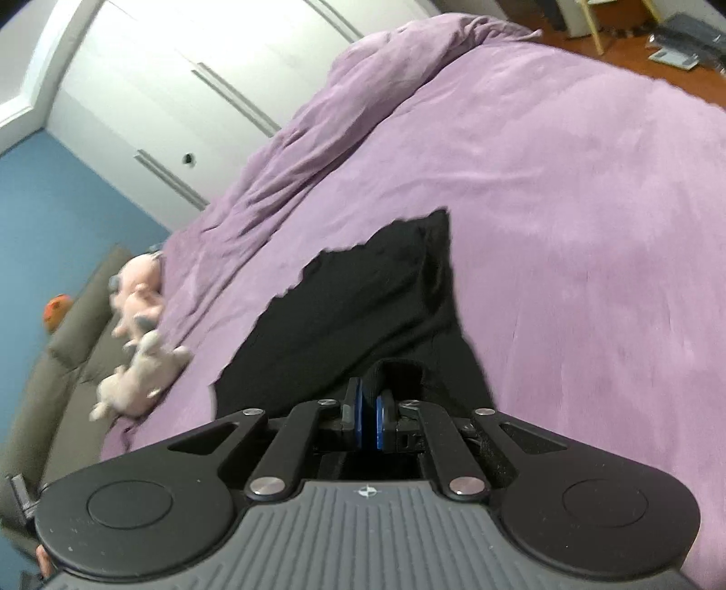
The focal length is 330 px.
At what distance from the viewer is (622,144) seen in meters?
0.212

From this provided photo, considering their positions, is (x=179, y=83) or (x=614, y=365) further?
(x=179, y=83)

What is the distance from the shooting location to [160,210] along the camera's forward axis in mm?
2266

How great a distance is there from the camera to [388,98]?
742 mm

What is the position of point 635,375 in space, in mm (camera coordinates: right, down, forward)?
(142, 37, 135)

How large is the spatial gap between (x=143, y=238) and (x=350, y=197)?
235.2cm

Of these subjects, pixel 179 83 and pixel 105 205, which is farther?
pixel 105 205

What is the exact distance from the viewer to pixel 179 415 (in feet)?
2.101

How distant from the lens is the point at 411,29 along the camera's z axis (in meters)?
0.712

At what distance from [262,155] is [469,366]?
102.9 cm

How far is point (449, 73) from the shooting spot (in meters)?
0.653

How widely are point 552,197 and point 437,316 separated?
5.70 inches

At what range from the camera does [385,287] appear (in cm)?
34.5

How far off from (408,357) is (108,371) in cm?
155.3

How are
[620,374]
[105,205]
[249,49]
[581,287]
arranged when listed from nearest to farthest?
[620,374] < [581,287] < [249,49] < [105,205]

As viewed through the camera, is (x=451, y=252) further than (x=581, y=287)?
Yes

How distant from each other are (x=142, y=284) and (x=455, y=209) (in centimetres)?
127.9

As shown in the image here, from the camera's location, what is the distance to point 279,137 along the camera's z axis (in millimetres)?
971

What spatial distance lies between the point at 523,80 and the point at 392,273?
38.9 centimetres

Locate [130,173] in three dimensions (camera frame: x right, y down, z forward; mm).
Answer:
(-1867, -1036, 2018)

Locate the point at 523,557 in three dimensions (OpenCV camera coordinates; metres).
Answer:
(0.023, 0.038, 0.036)

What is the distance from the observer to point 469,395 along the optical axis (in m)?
0.206

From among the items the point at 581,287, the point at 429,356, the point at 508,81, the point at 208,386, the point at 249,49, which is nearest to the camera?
the point at 581,287
